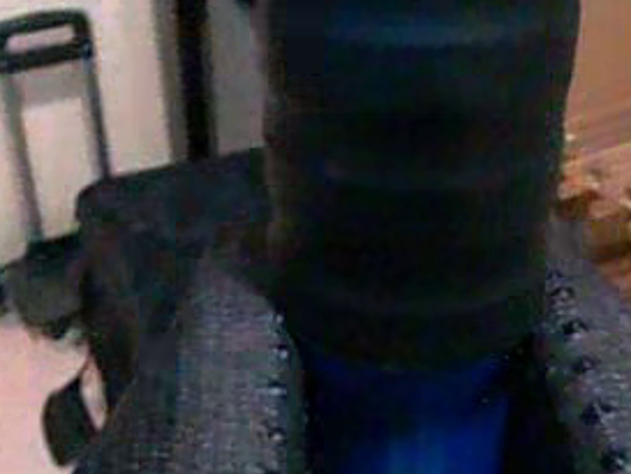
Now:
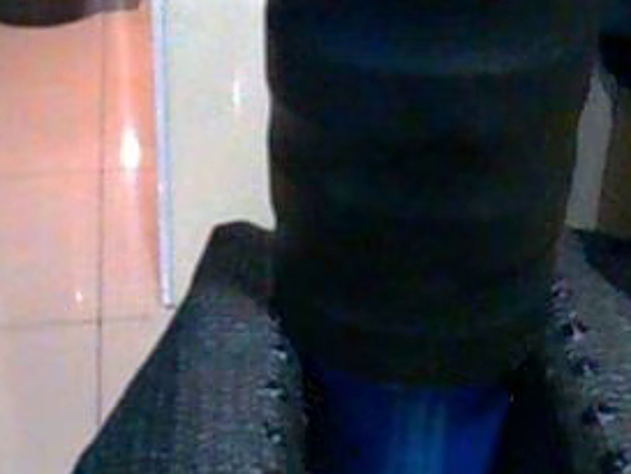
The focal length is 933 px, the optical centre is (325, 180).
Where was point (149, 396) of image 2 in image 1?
on the gripper
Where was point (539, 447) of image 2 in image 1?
on the gripper
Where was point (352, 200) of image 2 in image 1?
on the gripper
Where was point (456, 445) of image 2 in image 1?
on the gripper
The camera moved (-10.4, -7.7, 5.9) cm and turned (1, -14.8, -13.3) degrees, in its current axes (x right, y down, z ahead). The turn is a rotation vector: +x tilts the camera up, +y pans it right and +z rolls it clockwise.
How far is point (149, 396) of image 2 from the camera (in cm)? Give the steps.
In image 1: it moves with the camera, so can't triangulate
Estimated depth ≈ 6.8 cm
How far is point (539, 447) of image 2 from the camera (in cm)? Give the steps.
In image 1: it moves with the camera, so can't triangulate
Estimated depth ≈ 7.2 cm
